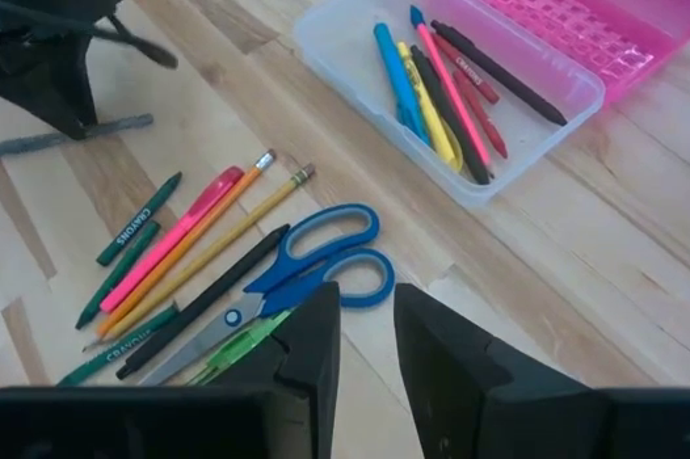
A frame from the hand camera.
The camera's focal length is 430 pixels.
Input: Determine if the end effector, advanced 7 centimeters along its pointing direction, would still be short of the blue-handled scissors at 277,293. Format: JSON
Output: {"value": true}
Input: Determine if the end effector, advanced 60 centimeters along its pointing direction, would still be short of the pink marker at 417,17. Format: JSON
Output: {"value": false}
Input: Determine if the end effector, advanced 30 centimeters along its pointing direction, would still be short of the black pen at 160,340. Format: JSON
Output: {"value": false}
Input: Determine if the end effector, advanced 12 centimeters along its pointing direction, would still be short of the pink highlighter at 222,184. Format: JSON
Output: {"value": true}
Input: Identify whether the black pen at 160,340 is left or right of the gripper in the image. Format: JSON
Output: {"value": "left"}
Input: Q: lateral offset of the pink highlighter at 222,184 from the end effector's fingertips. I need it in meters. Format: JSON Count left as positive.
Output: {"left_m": 0.088}
